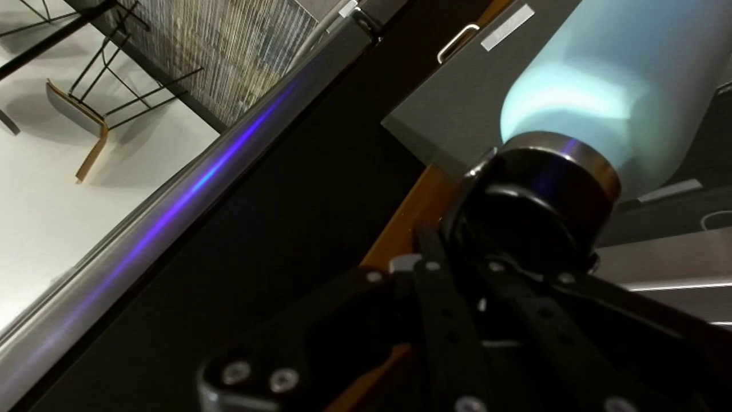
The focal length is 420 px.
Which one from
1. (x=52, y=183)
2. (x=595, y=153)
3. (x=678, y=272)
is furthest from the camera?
(x=52, y=183)

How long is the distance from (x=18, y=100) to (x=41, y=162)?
40.6 cm

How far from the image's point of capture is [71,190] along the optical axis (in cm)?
242.3

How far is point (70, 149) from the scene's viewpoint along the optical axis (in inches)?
97.82

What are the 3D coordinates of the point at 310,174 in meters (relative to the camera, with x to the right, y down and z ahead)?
(-0.092, -0.053, 0.684)

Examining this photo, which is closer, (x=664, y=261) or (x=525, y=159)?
(x=525, y=159)

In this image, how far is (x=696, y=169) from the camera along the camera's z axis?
470 millimetres

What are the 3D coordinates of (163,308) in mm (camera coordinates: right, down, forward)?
(-274, 137, 566)

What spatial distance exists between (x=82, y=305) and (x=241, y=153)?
296mm

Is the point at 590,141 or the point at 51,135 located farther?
the point at 51,135

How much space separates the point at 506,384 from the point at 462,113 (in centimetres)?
58.1

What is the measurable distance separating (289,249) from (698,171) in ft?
1.74

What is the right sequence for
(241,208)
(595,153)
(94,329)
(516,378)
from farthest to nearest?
(241,208), (94,329), (595,153), (516,378)

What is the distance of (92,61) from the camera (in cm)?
269.1

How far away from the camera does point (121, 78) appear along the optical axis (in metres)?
2.82

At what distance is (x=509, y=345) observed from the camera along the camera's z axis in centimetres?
9.8

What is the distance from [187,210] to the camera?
2.002ft

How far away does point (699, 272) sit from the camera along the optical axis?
0.23 meters

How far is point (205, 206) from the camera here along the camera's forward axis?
2.030 ft

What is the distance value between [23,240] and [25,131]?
2.110 ft

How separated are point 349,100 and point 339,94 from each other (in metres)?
0.02

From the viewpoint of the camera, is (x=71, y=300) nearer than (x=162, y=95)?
Yes

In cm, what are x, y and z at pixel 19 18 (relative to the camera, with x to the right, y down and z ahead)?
(-213.7, -116.3, 258.9)
